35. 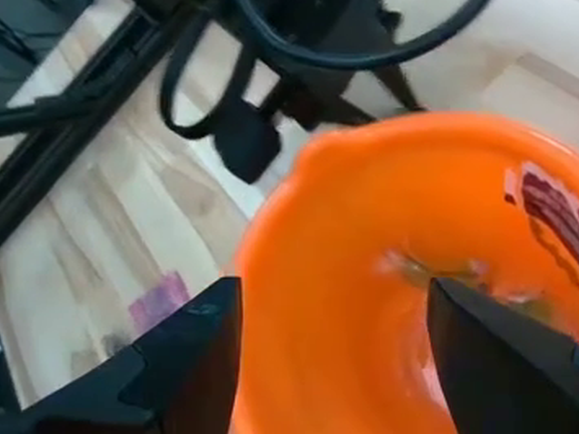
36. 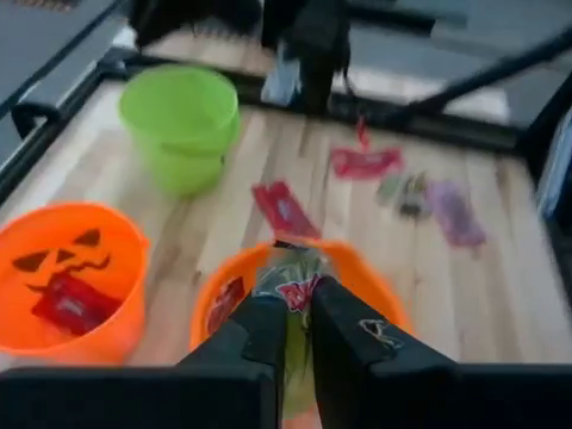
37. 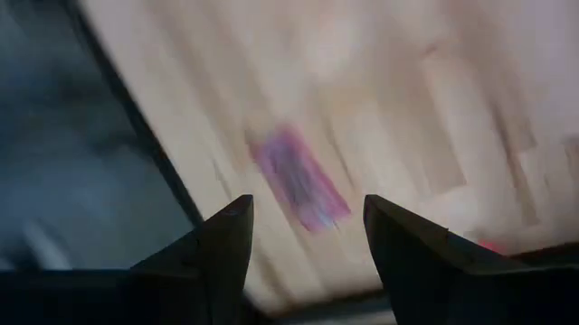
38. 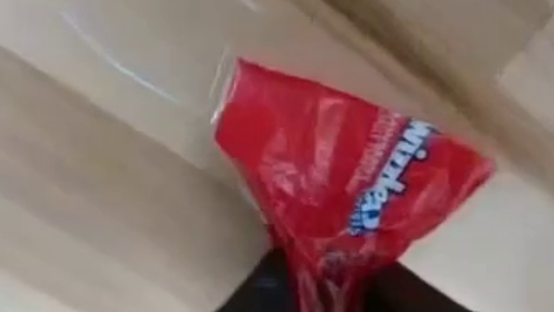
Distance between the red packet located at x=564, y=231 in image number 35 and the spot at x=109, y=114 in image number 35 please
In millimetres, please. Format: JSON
{"answer_mm": 472}
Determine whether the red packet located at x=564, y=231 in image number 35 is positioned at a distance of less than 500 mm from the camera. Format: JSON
{"answer": true}
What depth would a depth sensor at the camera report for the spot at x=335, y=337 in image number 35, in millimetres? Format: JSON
{"answer_mm": 280}
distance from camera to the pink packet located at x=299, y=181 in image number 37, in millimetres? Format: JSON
{"answer_mm": 308}
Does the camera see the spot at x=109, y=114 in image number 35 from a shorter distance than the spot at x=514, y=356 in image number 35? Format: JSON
{"answer": false}
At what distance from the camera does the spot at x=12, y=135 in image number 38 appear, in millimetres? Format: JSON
{"answer_mm": 96}
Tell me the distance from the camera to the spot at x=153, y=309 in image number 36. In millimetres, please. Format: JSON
{"answer_mm": 420}
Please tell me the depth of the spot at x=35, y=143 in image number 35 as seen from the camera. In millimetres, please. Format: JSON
{"answer_mm": 588}
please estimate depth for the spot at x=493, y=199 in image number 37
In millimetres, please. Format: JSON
{"answer_mm": 262}
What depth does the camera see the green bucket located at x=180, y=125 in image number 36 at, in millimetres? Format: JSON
{"answer_mm": 563}
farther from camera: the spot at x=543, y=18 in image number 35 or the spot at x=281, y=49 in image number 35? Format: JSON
{"answer": "spot at x=543, y=18 in image number 35"}
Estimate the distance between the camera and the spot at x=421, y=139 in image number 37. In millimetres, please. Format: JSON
{"answer_mm": 263}
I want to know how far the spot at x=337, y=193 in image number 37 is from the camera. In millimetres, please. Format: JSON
{"answer_mm": 301}
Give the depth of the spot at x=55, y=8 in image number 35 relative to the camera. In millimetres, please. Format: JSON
{"answer_mm": 2023}
